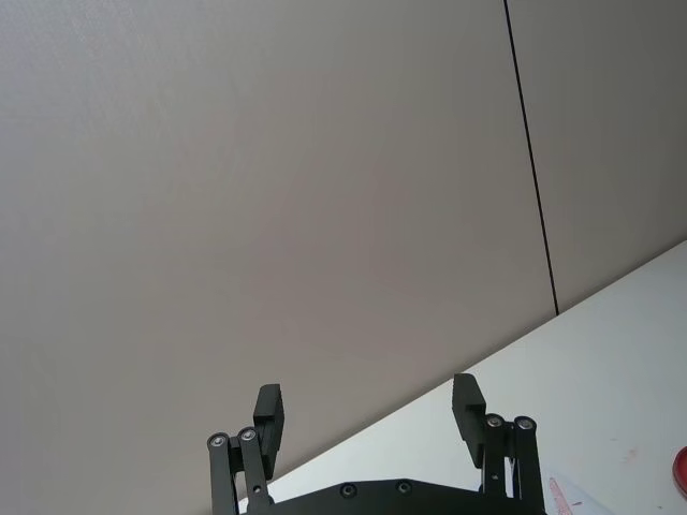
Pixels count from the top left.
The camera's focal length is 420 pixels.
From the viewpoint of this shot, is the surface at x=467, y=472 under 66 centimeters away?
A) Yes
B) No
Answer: A
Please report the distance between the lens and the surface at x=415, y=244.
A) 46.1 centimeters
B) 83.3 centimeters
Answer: A
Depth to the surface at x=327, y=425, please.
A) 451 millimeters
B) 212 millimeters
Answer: A
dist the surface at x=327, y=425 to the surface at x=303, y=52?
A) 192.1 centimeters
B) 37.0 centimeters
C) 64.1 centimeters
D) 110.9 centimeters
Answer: B
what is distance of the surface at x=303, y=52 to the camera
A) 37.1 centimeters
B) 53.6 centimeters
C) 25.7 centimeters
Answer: A
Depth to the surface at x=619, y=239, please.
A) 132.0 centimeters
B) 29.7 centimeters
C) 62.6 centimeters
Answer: C
